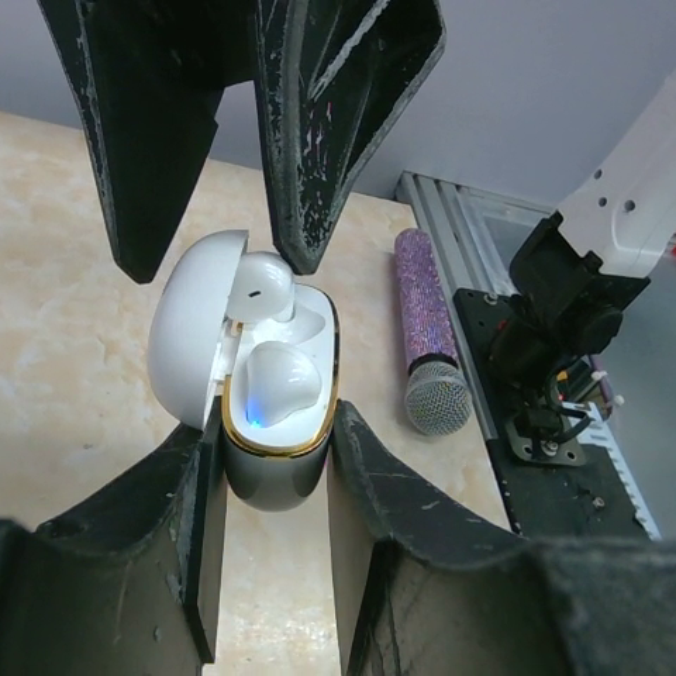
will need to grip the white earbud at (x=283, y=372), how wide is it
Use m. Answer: 0.014
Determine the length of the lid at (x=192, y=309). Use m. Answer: 0.038
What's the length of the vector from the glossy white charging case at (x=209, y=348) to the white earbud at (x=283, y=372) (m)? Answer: 0.015
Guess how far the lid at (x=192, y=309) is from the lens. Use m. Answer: 0.119
